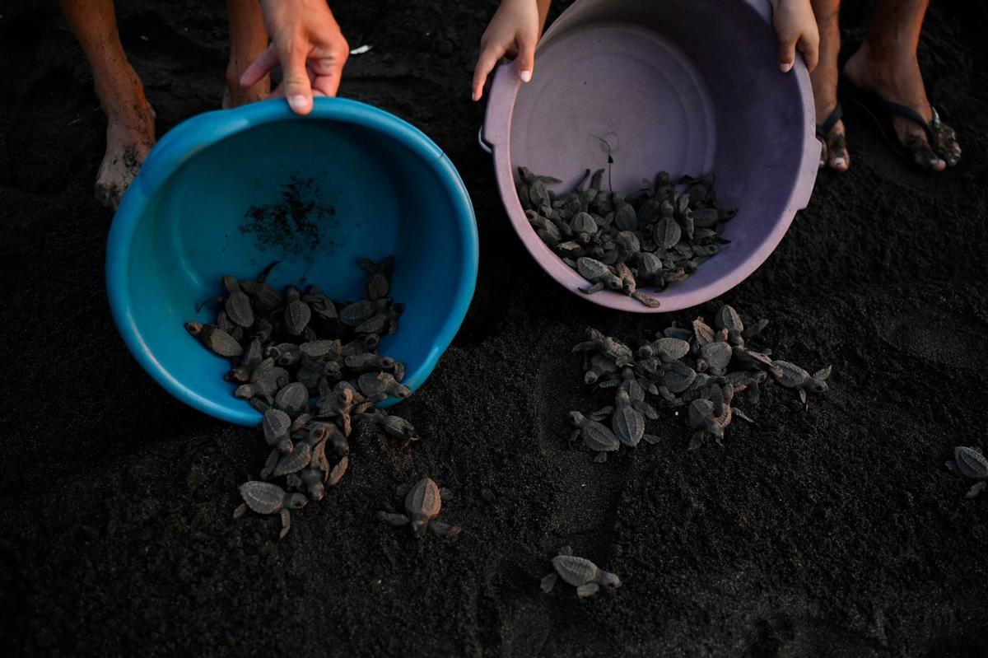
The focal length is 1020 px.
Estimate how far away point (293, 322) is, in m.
1.019
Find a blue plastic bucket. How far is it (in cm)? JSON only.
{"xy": [258, 226], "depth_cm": 103.7}
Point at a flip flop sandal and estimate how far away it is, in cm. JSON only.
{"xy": [885, 123], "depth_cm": 133.3}
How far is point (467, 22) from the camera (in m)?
1.359
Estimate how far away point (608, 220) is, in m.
1.146
